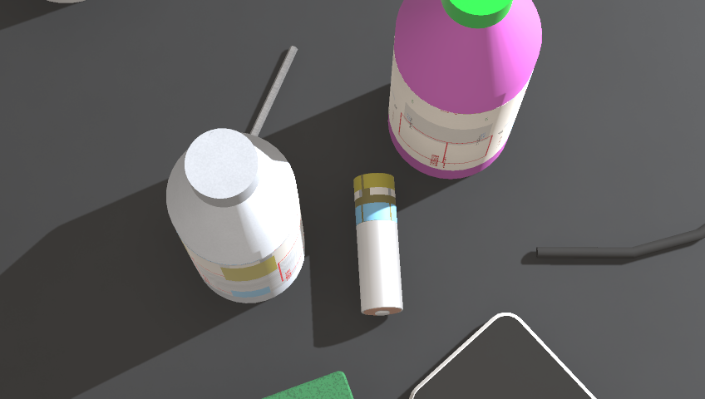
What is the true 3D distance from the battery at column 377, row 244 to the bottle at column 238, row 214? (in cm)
About 11.9 centimetres
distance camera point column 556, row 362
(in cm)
About 61.9 centimetres
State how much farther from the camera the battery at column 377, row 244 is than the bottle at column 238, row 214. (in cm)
About 10.1 centimetres
